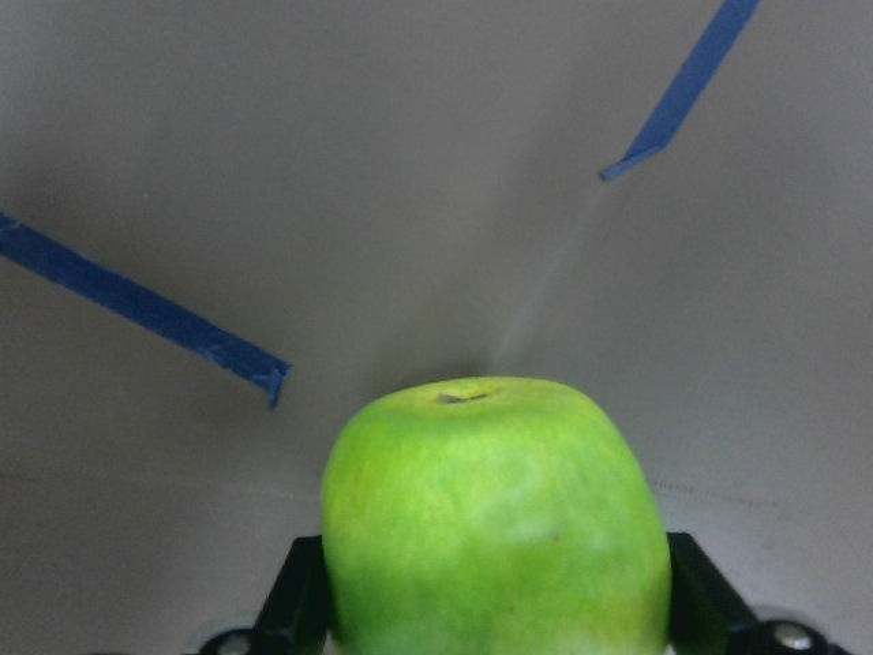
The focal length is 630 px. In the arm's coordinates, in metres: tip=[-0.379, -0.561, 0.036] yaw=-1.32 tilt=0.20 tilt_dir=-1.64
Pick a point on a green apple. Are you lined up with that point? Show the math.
Green apple: at (493, 526)
Spot straight below the gripper: (489, 557)
Offset right in the image ≈ -0.007 m
Offset up in the image ≈ 0.022 m
Image right, in the arm's axes = (cos(yaw), sin(yaw)) = (cos(-1.32), sin(-1.32)) = (0.248, -0.969)
Image up, in the arm's axes = (-sin(yaw), cos(yaw)) = (0.969, 0.248)
Move = offset right · image right + offset up · image up = -0.007 · (0.248, -0.969) + 0.022 · (0.969, 0.248) = (0.020, 0.012) m
Goal = tip + move = (-0.379, -0.561) + (0.020, 0.012) = (-0.359, -0.549) m
Distance to move = √(0.020² + 0.012²) = 0.023 m
Lined up (within 0.02 m)? 0.023 ≥ 0.02, so no
